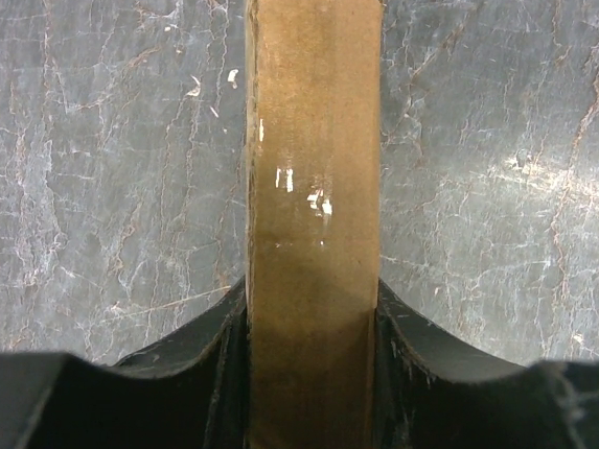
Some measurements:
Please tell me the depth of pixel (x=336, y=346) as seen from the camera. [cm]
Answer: approx. 10.1 centimetres
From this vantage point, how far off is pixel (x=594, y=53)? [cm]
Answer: approx. 19.4 centimetres
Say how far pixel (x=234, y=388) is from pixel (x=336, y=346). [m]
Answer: approx. 0.026 metres
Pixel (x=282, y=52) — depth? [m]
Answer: approx. 0.099 metres
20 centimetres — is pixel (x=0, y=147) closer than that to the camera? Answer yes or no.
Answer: no
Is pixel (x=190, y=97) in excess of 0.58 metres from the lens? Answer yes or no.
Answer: no
